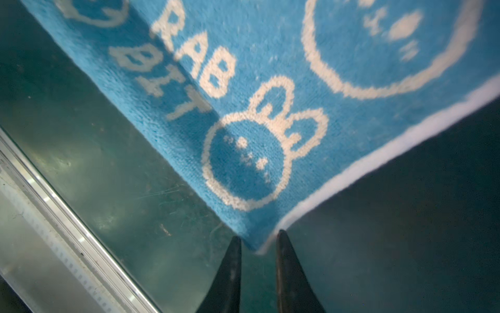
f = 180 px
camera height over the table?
Approx. 0.101 m
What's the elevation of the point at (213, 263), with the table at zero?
Approx. 0.000 m
